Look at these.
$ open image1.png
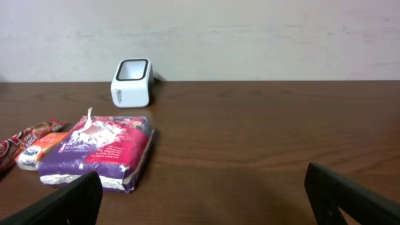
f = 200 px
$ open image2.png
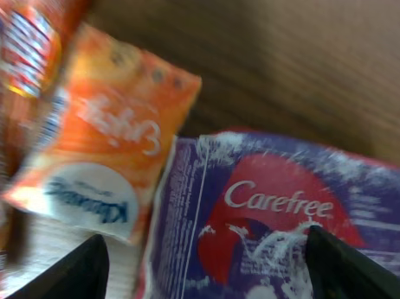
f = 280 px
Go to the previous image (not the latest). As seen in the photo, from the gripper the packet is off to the left.
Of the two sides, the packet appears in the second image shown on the left.
